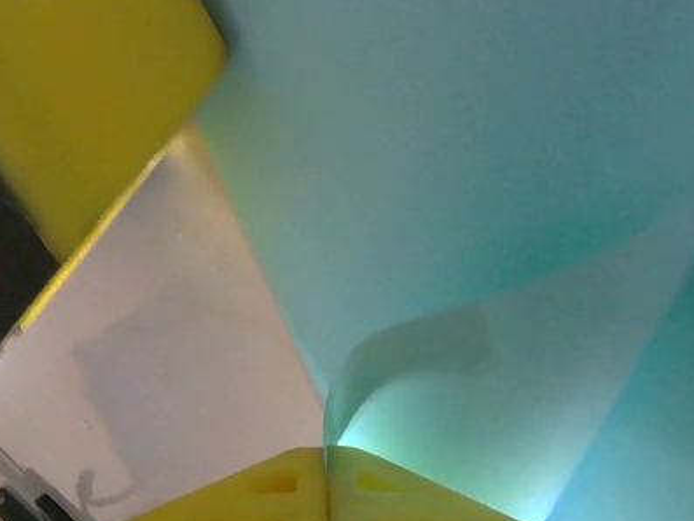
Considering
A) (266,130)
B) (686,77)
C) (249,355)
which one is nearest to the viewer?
(686,77)

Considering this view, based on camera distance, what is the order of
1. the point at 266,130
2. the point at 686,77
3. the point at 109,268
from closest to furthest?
the point at 686,77 → the point at 266,130 → the point at 109,268

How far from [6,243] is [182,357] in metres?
0.106

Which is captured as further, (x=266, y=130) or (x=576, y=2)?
(x=266, y=130)

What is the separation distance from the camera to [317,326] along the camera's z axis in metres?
0.129

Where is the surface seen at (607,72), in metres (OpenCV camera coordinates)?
(0.026, -0.019, 0.068)

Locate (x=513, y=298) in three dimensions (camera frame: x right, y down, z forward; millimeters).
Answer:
(22, 5, 92)

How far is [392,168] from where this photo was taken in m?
0.094

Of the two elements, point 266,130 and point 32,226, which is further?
point 266,130

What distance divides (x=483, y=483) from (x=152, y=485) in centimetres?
19.5

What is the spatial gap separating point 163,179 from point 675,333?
10.0cm

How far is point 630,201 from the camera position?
2.90 inches

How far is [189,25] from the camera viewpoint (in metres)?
0.097

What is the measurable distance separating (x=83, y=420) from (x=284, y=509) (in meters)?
0.262

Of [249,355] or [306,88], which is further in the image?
[249,355]

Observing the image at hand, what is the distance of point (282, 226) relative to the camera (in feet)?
0.392

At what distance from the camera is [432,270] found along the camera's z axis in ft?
0.327

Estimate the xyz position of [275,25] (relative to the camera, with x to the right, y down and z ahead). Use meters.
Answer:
(-0.010, -0.033, 0.095)

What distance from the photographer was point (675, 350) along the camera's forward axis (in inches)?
3.14

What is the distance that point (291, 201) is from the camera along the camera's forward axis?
11.4cm

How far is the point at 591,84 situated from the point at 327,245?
54mm

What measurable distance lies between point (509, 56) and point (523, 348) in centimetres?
4.1

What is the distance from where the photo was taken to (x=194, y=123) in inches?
4.78
